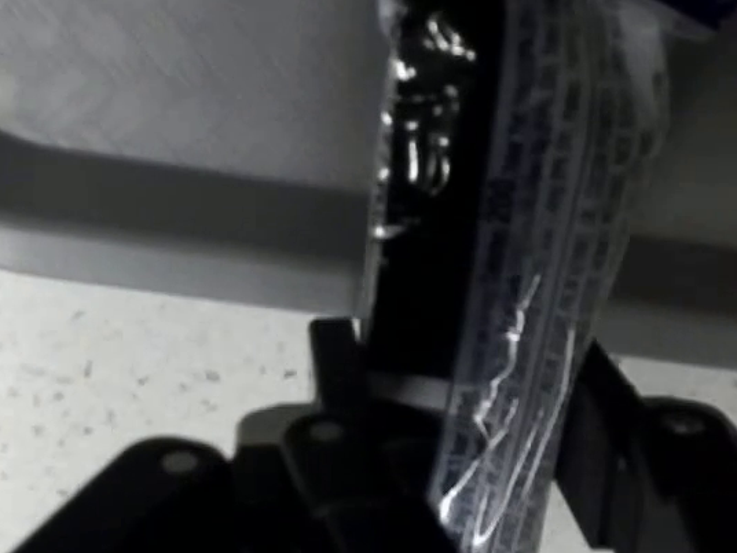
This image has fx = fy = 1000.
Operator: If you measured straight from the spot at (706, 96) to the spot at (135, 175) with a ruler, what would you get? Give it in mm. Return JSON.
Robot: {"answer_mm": 109}
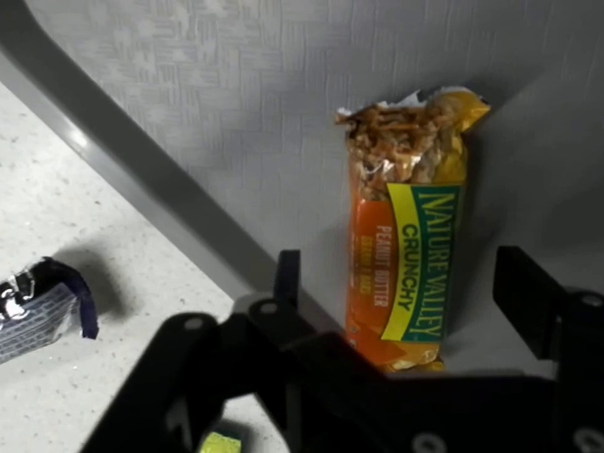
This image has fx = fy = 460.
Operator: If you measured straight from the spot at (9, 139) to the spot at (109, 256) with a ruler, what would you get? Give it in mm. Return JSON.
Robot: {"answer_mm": 67}
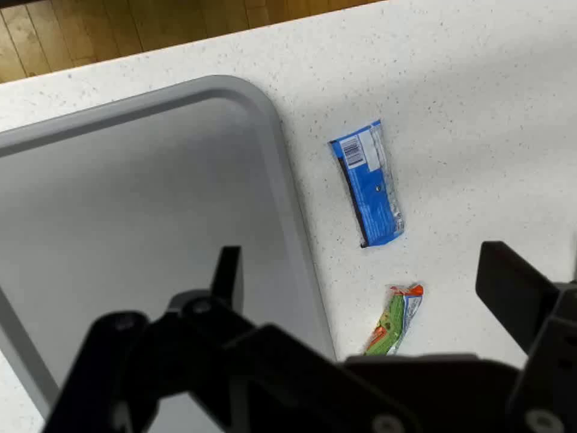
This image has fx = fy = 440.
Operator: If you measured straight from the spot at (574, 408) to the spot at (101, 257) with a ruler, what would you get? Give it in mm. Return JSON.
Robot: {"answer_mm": 404}
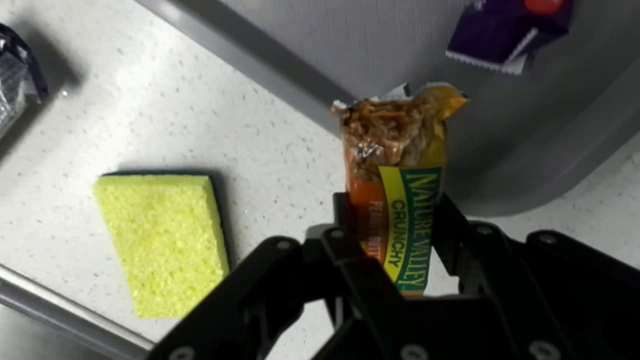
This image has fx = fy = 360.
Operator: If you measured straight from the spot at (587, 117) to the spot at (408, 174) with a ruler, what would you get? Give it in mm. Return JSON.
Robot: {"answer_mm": 125}
